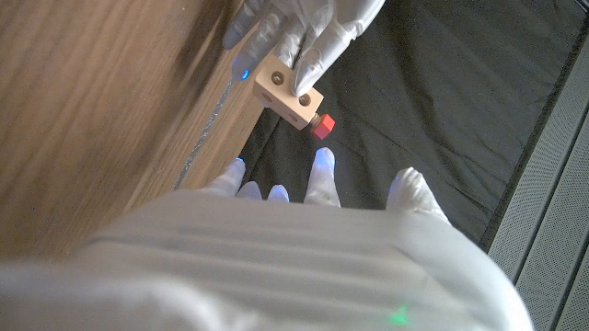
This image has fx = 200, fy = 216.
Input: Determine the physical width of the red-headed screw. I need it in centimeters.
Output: 2.2 centimetres.
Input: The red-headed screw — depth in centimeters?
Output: 19.2 centimetres.
